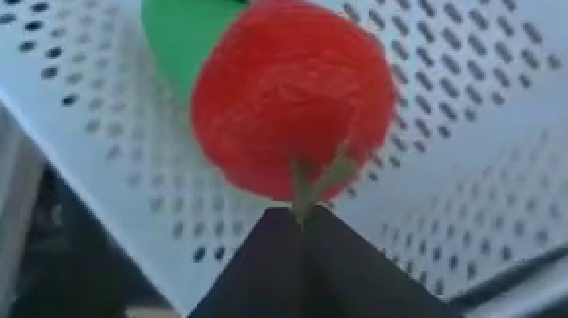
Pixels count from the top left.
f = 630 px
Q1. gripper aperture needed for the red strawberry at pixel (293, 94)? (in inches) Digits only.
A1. 1.4

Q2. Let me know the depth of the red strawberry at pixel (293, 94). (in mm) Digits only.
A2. 114

